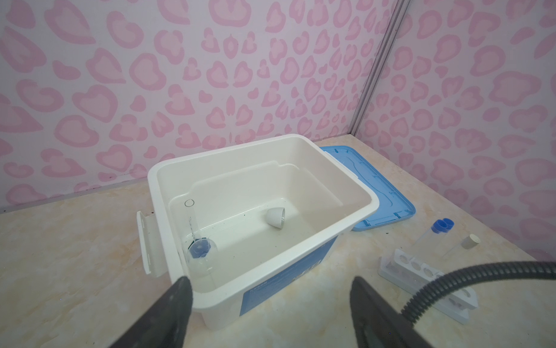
The estimated depth of the rack at <425, 273> from the camera is 16.2 in.
The distance separating the point at <98, 209> and the rack at <425, 273> is roughly 27.7 in.
The vector from the point at <304, 210> to the point at <214, 120> has a length of 13.7 in.
The image puts the point at <297, 167> at a depth of 19.5 in.
Depth comparison of the point at <78, 105> and the point at <214, 120>: the farther is the point at <214, 120>.
Between the point at <378, 278> and the point at <489, 242>, the one lying at greater depth is the point at <489, 242>.
